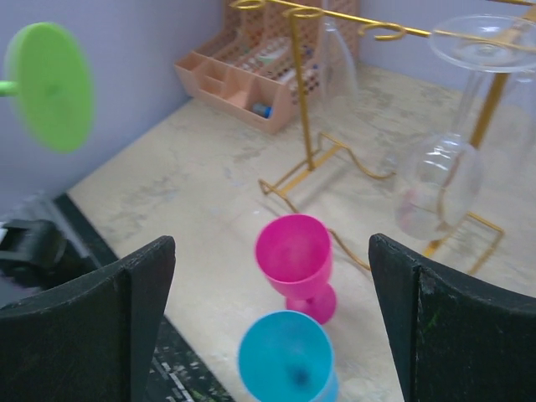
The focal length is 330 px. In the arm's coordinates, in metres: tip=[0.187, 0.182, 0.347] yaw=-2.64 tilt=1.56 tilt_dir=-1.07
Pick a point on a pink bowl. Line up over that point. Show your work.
Pink bowl: pixel (293, 249)
Spot straight below the gripper: (322, 359)
Offset right in the image ≈ -0.023 m
Offset up in the image ≈ 0.128 m
Image right, in the arm's axes = (cos(yaw), sin(yaw)) = (cos(-2.64), sin(-2.64)) = (-0.877, -0.481)
Image up, in the arm's axes = (-sin(yaw), cos(yaw)) = (0.481, -0.877)
Move = offset right * image right + offset up * image up = -0.023 * (-0.877, -0.481) + 0.128 * (0.481, -0.877) = (0.082, -0.101) m
New position = tip + move = (0.187, 0.182) + (0.082, -0.101) = (0.269, 0.081) m
Distance to move = sqrt(0.082^2 + (-0.101)^2) = 0.130 m
Lined up already (within 0.02 m)? 0.130 >= 0.02, so no
